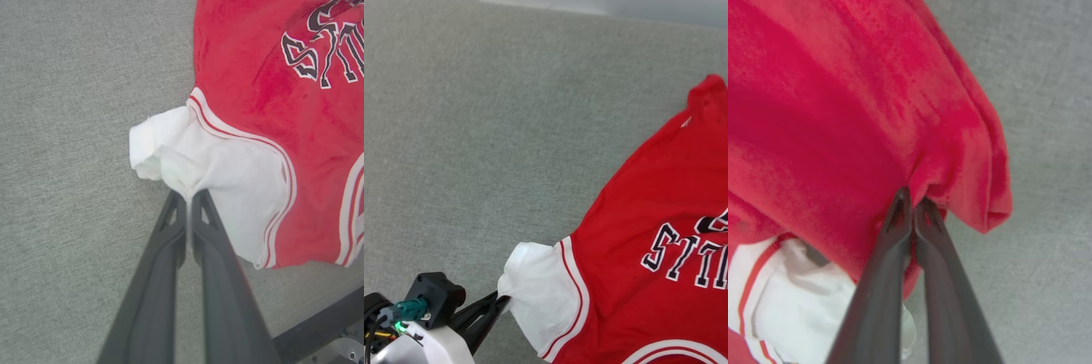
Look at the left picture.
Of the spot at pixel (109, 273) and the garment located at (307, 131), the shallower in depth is the spot at pixel (109, 273).
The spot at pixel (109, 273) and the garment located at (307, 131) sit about 185mm from each other.
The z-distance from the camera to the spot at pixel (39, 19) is 210mm.
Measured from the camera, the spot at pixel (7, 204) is 169mm away.
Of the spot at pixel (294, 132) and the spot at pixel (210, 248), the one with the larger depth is the spot at pixel (294, 132).
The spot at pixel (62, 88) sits 192mm from the camera.
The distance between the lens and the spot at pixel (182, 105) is 198mm.
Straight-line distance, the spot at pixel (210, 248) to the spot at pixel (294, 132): 159mm.
